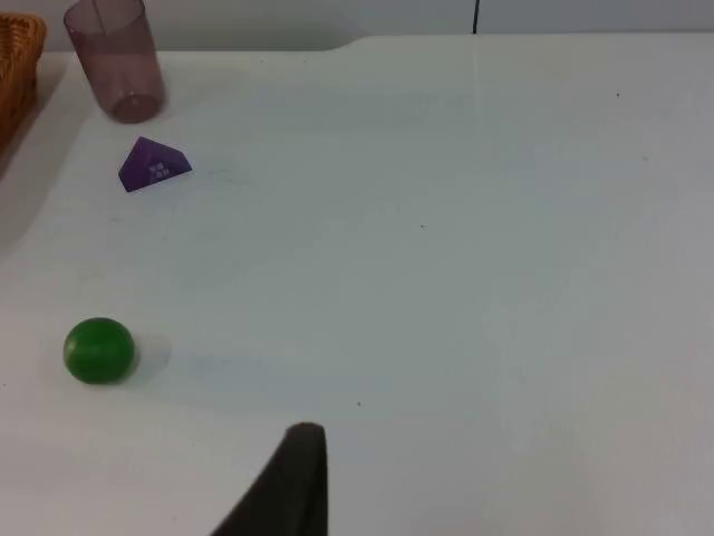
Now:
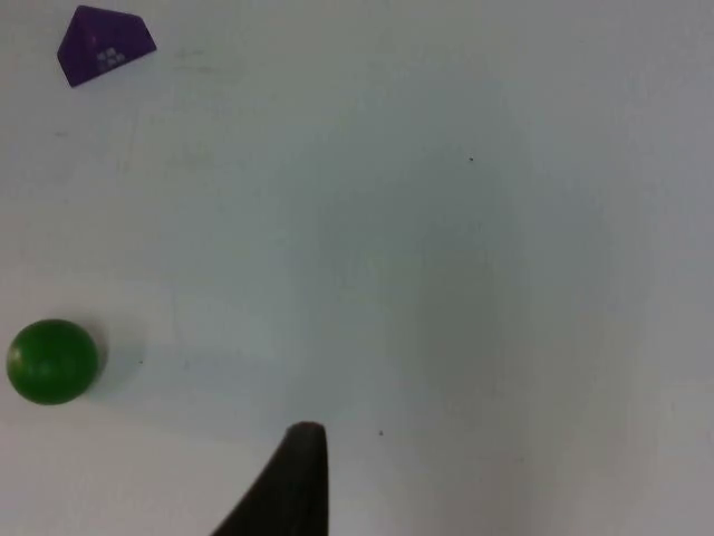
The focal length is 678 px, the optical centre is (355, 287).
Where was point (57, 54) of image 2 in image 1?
[119, 173]
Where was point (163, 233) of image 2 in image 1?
[189, 278]
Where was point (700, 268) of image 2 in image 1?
[601, 289]
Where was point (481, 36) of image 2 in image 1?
[427, 157]
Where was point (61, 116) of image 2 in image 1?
[118, 209]
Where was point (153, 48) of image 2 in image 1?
[189, 169]
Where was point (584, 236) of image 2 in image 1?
[511, 272]
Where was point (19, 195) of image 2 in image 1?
[80, 258]
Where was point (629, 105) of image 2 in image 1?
[537, 194]
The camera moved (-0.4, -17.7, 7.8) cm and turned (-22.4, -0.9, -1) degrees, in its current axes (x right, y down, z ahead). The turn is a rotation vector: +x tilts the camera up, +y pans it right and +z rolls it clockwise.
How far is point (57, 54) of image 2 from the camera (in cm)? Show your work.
Same point in image 1: (119, 173)
Lens distortion: small
With the camera's turn undone = (119, 173) rotated by (22.4, 0.9, 1) degrees = (99, -139)
Parallax in y = -139 - 54 = -193 px
Pixels from centre = -139 - 287 = -426 px
Depth = (focal length × move down - pixels from centre × move ahead) / parallax = (678 × (-17.7) - (-426) × 7.8) / (-193) = (-12000.6 - (-3322.8)) / (-193) = -8677.8 / (-193) = 45.0 cm
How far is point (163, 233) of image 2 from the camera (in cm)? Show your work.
Same point in image 1: (189, 278)
Lens distortion: small
With the camera's turn undone = (189, 278) rotated by (22.4, 0.9, 1) degrees = (189, -6)
Parallax in y = -6 - 233 = -239 px
Pixels from centre = -6 - 287 = -293 px
Depth = (focal length × move down - pixels from centre × move ahead) / parallax = (678 × (-17.7) - (-293) × 7.8) / (-239) = (-12000.6 - (-2285.4)) / (-239) = -9715.2 / (-239) = 40.6 cm
